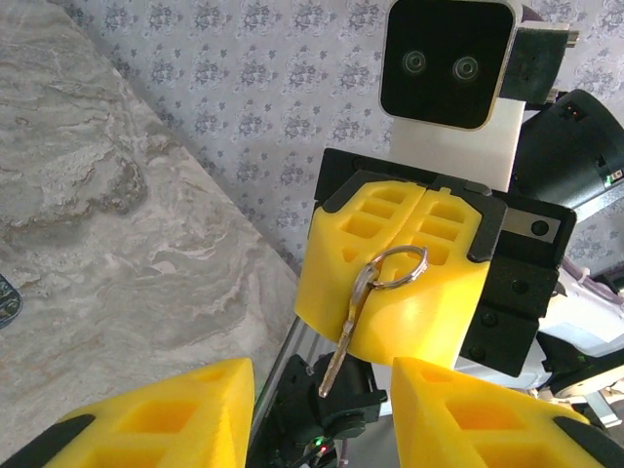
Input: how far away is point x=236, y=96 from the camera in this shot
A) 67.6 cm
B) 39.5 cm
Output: A) 67.6 cm
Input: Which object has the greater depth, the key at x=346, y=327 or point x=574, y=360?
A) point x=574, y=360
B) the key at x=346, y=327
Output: A) point x=574, y=360
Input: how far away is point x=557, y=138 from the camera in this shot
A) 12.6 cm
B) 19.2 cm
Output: B) 19.2 cm
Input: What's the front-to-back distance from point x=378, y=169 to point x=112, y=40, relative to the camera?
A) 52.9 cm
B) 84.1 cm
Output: A) 52.9 cm
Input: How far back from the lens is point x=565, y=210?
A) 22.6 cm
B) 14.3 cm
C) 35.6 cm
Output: B) 14.3 cm
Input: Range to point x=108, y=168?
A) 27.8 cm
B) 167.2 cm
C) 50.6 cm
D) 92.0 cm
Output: C) 50.6 cm
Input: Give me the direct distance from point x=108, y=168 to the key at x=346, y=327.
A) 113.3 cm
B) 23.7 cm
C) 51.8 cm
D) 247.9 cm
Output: C) 51.8 cm
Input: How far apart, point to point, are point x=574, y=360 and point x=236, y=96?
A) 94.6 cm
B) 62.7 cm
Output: B) 62.7 cm
